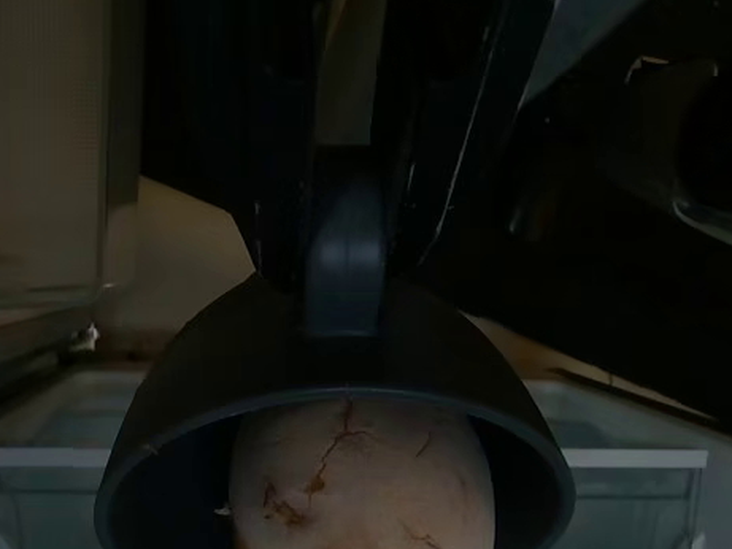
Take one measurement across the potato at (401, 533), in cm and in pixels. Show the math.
Real span: about 4.3 cm
Opposite edges: (235, 533), (493, 533)
Apparent span = 493 - 235 = 258 px
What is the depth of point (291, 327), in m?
0.093
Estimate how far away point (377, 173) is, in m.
0.080
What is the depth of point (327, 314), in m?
0.087
